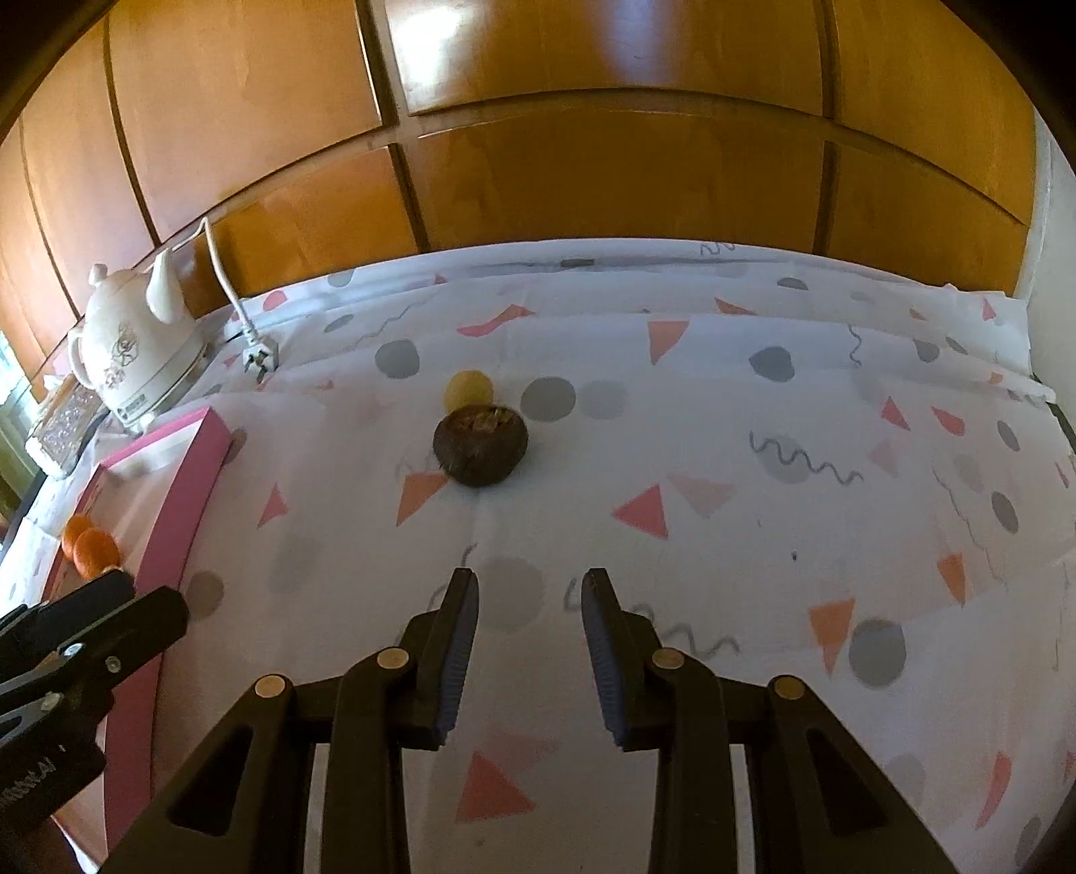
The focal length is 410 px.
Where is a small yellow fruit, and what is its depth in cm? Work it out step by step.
Pixel: (469, 388)
Opposite edges: (444, 395), (492, 383)
Span in pixels = sqrt((492 - 444)^2 + (395 - 383)^2) = 49 px
Physical span: about 2.6 cm
Distance from the camera = focal length * physical span / span in pixels = 410 * 2.6 / 49 = 21.8 cm
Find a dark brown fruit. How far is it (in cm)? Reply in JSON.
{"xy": [479, 448], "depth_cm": 18.1}
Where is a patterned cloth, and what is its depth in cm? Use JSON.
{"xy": [740, 471], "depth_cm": 17.7}
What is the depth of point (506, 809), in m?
0.099
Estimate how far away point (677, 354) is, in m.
0.222
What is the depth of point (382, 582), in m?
0.162
